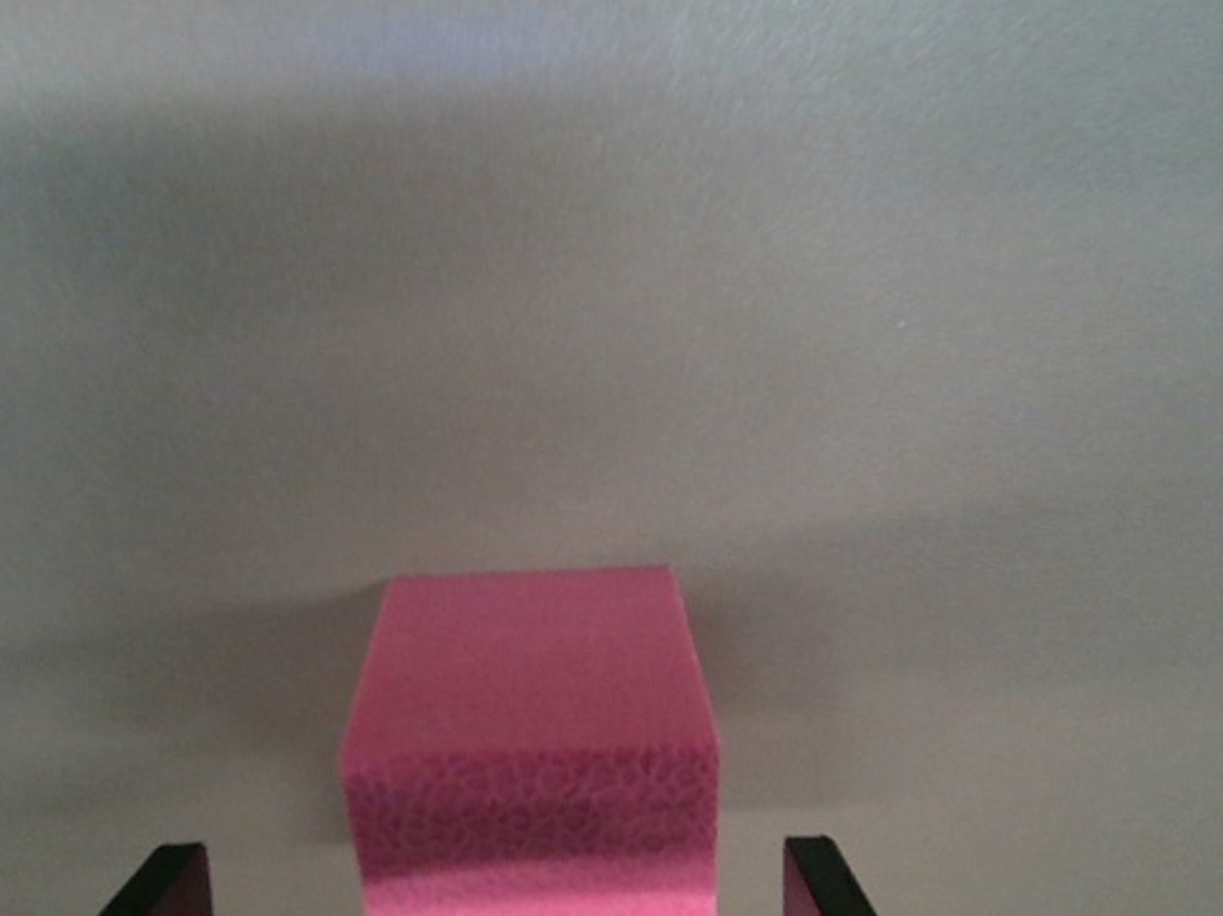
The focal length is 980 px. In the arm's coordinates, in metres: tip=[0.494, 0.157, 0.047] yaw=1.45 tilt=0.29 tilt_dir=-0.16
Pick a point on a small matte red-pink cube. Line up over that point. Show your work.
Small matte red-pink cube: pixel (532, 796)
Where the gripper would land: (500, 851)
Error right in the image ≈ 0.006 m
Error up in the image ≈ 0.018 m
Image right, in the arm's axes = (cos(yaw), sin(yaw)) = (cos(1.45), sin(1.45)) = (0.121, 0.993)
Image up, in the arm's axes = (-sin(yaw), cos(yaw)) = (-0.993, 0.121)
Move = error right × image right + error up × image up = 0.006 × (0.121, 0.993) + 0.018 × (-0.993, 0.121) = (-0.017, 0.008) m
New position = tip + move = (0.494, 0.157) + (-0.017, 0.008) = (0.477, 0.165) m
Distance to move = √((-0.017)² + 0.008²) = 0.019 m
Already lined up (within 0.02 m)? 0.019 < 0.02, so yes
